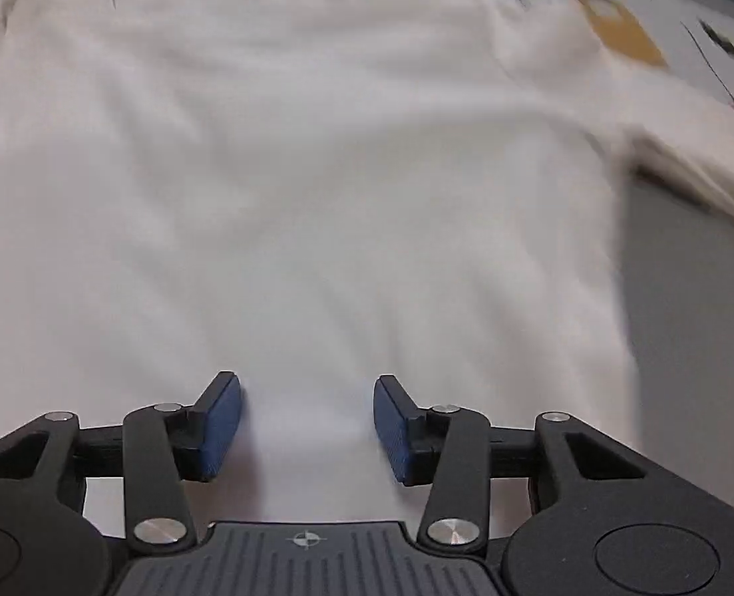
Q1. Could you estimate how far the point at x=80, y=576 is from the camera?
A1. Somewhere near 1.8 inches.

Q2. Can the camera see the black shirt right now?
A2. Nope

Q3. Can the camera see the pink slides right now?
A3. Nope

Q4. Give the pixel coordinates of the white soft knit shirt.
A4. x=245, y=171

